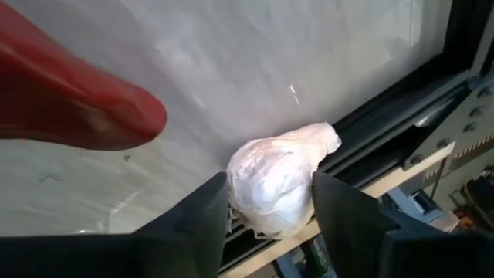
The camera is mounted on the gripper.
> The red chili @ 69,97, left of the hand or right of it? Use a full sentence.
The red chili @ 69,97 lies to the gripper's left.
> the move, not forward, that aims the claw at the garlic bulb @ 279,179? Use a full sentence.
Aligning the claw with the garlic bulb @ 279,179 in the tool frame takes 0.0 centimeters to the right and 0.6 centimeters up.
